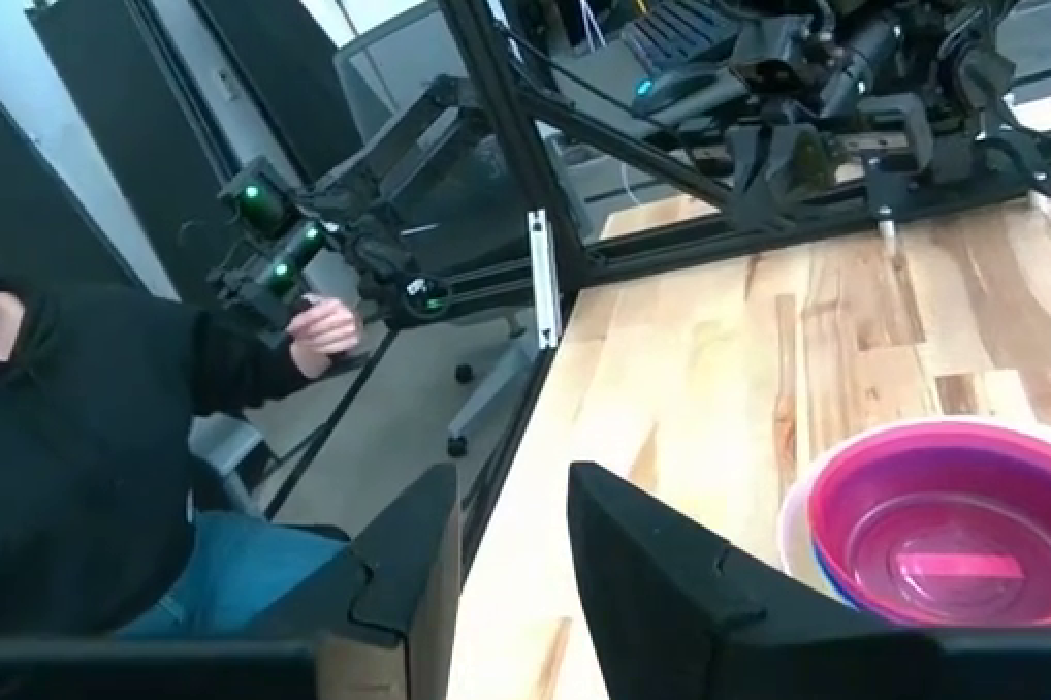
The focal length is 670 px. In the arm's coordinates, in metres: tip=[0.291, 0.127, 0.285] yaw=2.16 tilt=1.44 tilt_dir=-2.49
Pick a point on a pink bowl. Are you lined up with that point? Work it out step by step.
Pink bowl: pixel (957, 513)
Where the gripper would land if lowered straight down: below the picture
Gap right in the picture ≈ 0.153 m
Gap up in the picture ≈ 0.183 m
Picture right, in the arm's axes = (cos(yaw), sin(yaw)) = (cos(2.16), sin(2.16)) = (-0.556, 0.831)
Picture up, in the arm's axes = (-sin(yaw), cos(yaw)) = (-0.831, -0.556)
Move = gap right × picture right + gap up × picture up = 0.153 × (-0.556, 0.831) + 0.183 × (-0.831, -0.556) = (-0.237, 0.025) m
Target = tip + move = (0.291, 0.127) + (-0.237, 0.025) = (0.054, 0.152) m
Distance to move = √((-0.237)² + 0.025²) = 0.238 m
Lined up (within 0.02 m)? 0.238 ≥ 0.02, so no
